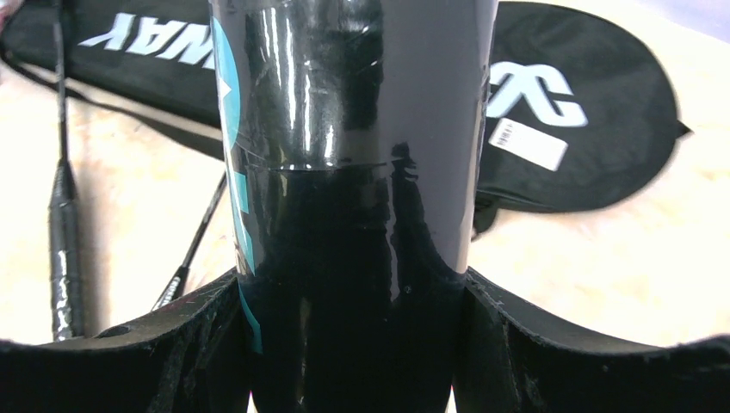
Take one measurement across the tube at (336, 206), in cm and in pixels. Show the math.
Physical span: about 5.6 cm
Opposite edges: (232, 206), (473, 206)
Span in pixels = 473 - 232 = 241 px
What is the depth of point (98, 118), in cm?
38.1
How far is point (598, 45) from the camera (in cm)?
36.7
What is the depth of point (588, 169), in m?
0.325
